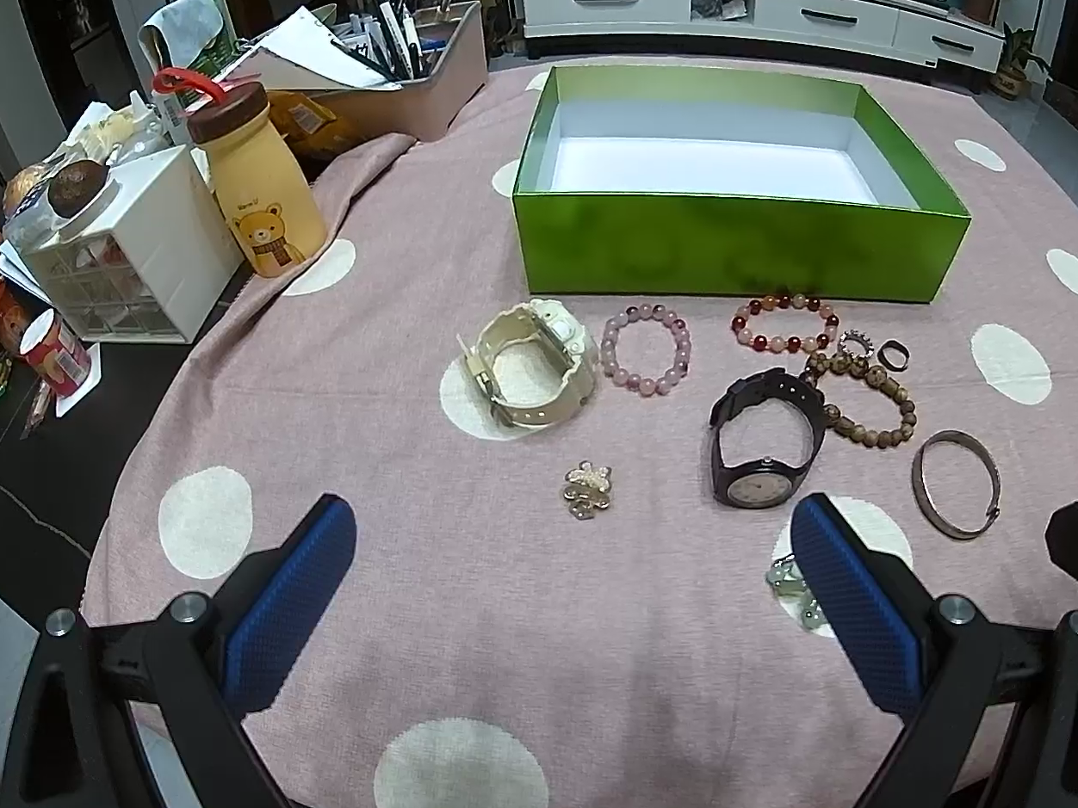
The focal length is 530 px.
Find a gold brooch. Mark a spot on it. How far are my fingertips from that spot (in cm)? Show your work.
Where the fingertips would meet: pixel (570, 483), depth ~ 13.1 cm
Gold brooch: pixel (589, 490), depth ~ 22.7 cm
Ahead = object depth - fingertip depth = 22.7 - 13.1 = 9.6 cm
Right of the fingertips ~ 0.8 cm
Down from the fingertips ~ 2.9 cm
Straight-line distance = sqrt(ahead**2 + right**2 + down**2) = sqrt(9.6**2 + 0.8**2 + 2.9**2) = 10.1 cm
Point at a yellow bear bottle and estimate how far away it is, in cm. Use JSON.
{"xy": [262, 188], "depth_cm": 31.2}
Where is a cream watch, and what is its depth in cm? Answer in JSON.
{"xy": [533, 369], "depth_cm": 28.7}
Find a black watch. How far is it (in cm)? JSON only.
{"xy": [765, 438], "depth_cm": 24.9}
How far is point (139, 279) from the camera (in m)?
0.272
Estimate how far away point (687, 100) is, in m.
0.409
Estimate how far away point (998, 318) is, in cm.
28.6
